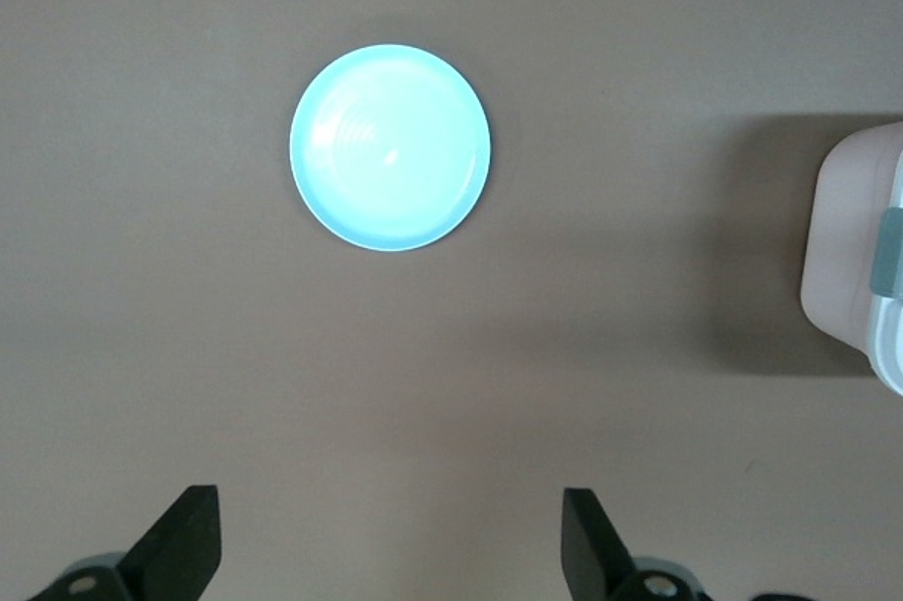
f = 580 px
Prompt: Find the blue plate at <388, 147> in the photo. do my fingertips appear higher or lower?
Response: The fingertips are lower in the photo.

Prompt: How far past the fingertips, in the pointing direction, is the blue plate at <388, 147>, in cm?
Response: That'd be 40.1 centimetres.

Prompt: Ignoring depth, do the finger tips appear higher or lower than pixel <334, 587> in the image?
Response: In the image, the finger tips appear higher than pixel <334, 587>.

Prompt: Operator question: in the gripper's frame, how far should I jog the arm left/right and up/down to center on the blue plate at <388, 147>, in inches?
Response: Move the gripper 1.1 inches to the left and 6.8 inches up.

